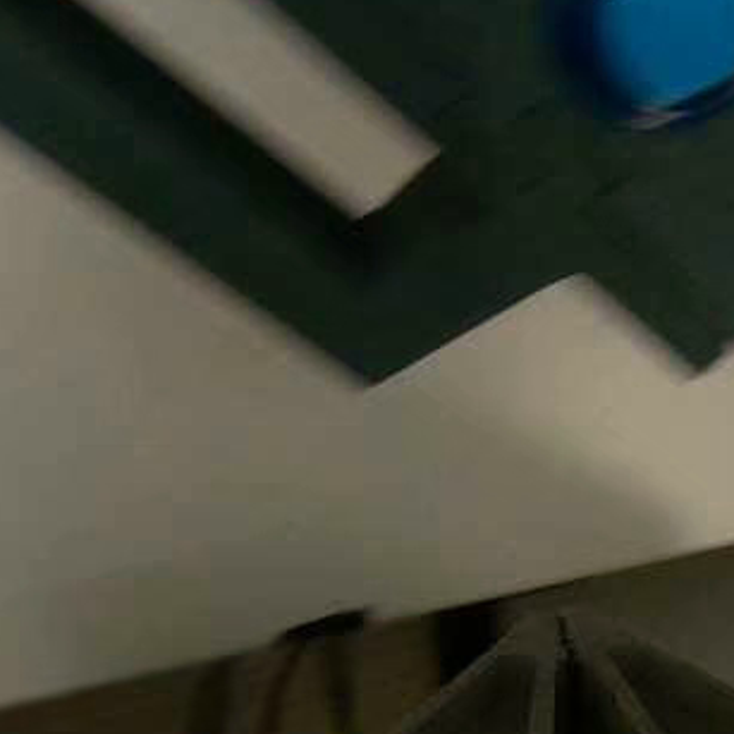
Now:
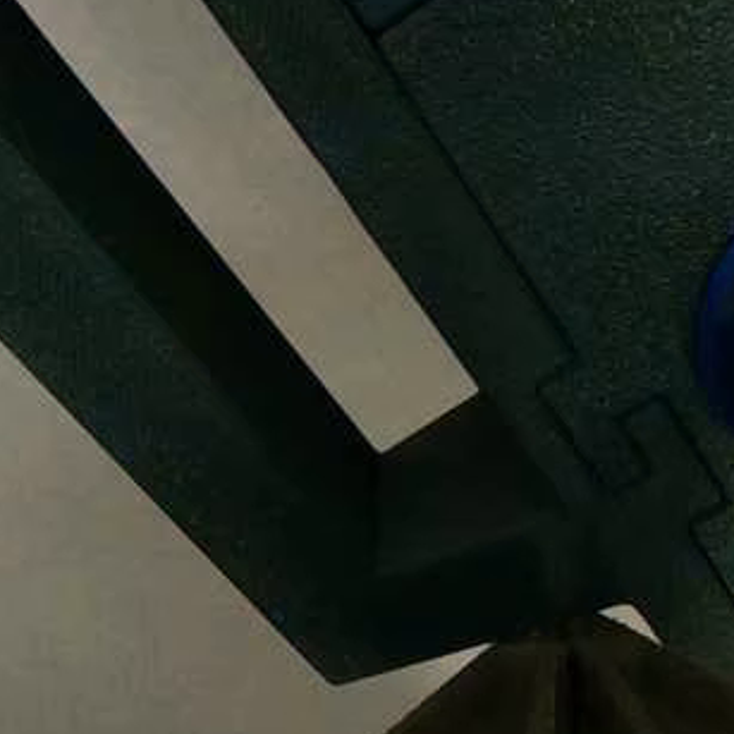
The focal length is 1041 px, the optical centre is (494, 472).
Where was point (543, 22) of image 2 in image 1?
out of view
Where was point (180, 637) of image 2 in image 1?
[194, 359]
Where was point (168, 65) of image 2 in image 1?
out of view
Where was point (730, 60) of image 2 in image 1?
out of view
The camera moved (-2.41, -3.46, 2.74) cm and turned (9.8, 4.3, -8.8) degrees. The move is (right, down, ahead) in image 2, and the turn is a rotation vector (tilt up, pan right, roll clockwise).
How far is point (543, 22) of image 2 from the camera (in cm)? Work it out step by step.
In image 1: out of view, so can't triangulate
Depth by eye ≈ 9.4 cm
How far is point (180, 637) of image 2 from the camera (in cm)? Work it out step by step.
In image 1: (194, 359)
Lens distortion: small
With the camera's turn undone = (194, 359) rotated by (-9.8, -4.3, 8.8) degrees = (118, 485)
Parallax in y = 485 − 637 = -152 px
Pixels from centre = 485 − 472 = 13 px
Depth = (focal length × move down − pixels from centre × move ahead) ÷ parallax = (1041 × (-3.46) − 13 × 2.74) ÷ (-152) = (-3601.86 − 35.62) ÷ (-152) = -3637.48 ÷ (-152) = 23.9 cm
